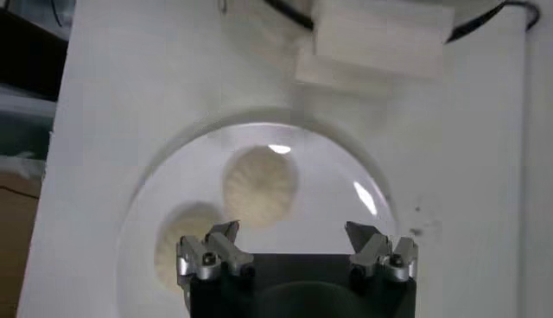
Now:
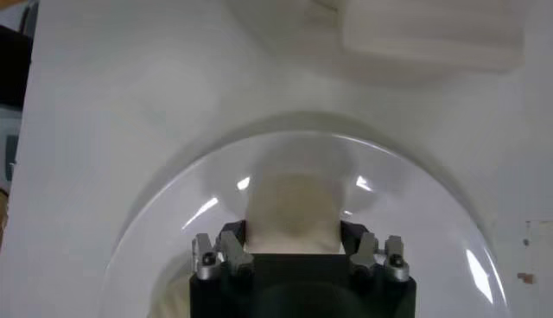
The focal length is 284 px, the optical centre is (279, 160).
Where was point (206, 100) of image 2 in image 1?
[195, 93]
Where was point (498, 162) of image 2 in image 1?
[405, 153]
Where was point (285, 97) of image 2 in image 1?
[257, 95]
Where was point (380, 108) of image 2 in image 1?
[326, 109]
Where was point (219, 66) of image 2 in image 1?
[207, 68]
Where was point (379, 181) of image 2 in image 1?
[320, 161]
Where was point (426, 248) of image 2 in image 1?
[350, 209]
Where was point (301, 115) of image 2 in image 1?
[268, 110]
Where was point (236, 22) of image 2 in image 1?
[222, 34]
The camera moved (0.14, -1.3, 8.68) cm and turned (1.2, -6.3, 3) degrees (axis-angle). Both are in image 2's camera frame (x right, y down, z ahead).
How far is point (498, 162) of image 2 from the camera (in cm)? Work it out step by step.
Match in image 1: (405, 153)
Lens distortion: small
Without the rotation = (405, 153) rotated by (-1.2, 6.3, -3) degrees = (444, 151)
Disparity in x = 444 - 498 = -54 px
Pixels from centre = 444 - 279 = 165 px
Depth = (focal length × move right - pixels from centre × move ahead) / disparity = (284 × 0.14 - 165 × 8.68) / (-54) = (39.76 - 1432.2) / (-54) = -1392.44 / (-54) = 25.8 cm
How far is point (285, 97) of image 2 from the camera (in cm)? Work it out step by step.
Match in image 1: (257, 95)
Lens distortion: small
Without the rotation = (257, 95) rotated by (-1.2, 6.3, -3) degrees = (285, 102)
Disparity in y = 102 - 97 = 5 px, too small to triangulate
Depth by eye ≈ 25.2 cm
